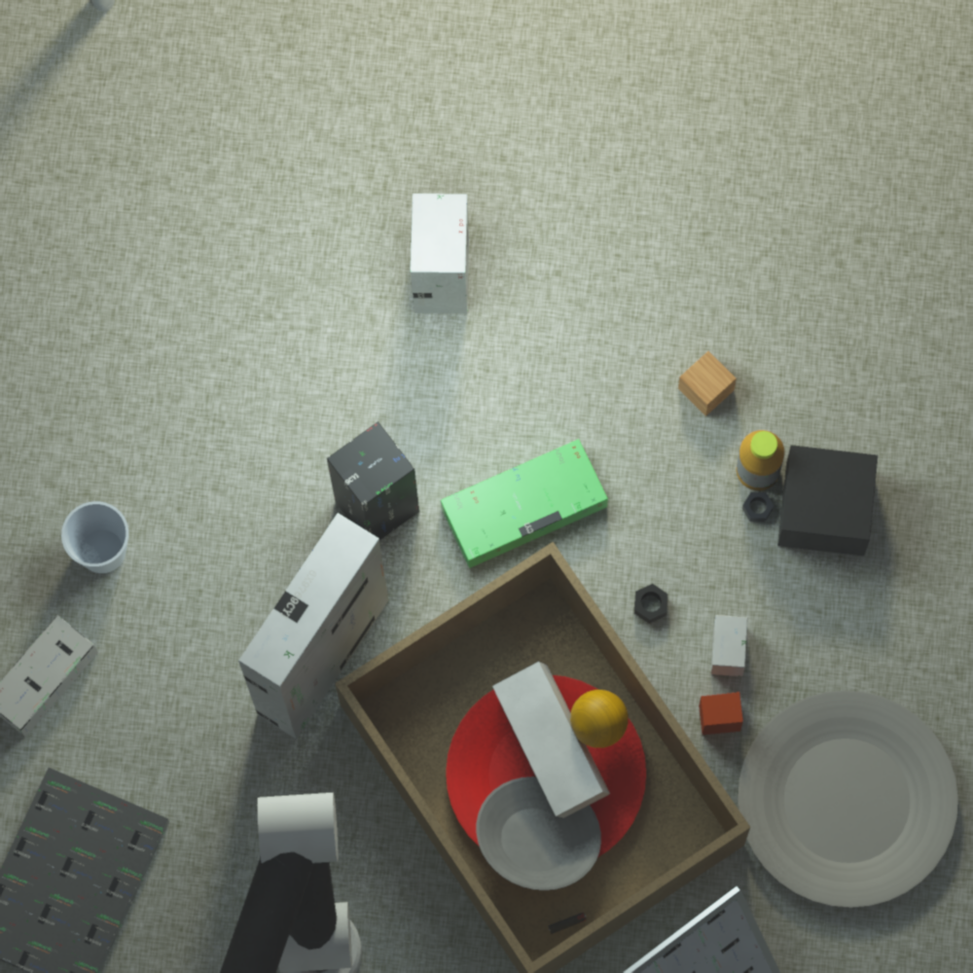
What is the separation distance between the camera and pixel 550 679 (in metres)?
4.189

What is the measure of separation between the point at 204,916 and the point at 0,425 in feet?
2.117

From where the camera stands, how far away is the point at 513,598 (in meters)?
4.259

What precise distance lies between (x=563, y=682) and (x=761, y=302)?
1.747ft

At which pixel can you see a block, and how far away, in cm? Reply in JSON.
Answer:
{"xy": [551, 739], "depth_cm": 416.1}

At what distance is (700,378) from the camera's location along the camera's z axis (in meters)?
4.297

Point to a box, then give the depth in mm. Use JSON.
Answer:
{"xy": [729, 645], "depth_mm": 4209}

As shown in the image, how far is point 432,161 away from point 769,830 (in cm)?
91.9

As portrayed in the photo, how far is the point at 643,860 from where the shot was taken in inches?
164.97

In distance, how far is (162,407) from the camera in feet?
14.259

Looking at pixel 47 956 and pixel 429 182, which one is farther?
pixel 429 182

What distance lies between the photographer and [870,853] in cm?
418.8

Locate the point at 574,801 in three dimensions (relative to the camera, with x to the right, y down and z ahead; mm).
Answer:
(101, 361, 4144)

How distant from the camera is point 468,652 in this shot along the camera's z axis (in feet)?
13.971

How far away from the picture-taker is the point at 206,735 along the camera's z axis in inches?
166.87

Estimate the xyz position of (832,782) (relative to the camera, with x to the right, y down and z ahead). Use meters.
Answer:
(0.403, 0.345, 4.211)

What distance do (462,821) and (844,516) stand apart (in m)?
0.569

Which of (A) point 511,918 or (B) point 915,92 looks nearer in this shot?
(A) point 511,918
